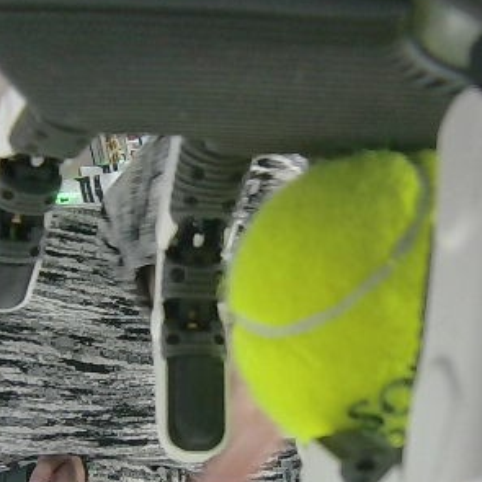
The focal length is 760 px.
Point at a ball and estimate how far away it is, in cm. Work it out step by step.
Position in the image: (337, 296)
Edges: (319, 436), (335, 159)
Apparent size = sqrt((335 - 319)^2 + (436 - 159)^2) = 277 px
Physical size: about 4.2 cm
Depth = focal length * physical size / apparent size = 760 * 4.2 / 277 = 11.5 cm
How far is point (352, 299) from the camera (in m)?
0.108
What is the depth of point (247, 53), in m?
0.086
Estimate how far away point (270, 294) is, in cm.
11.3
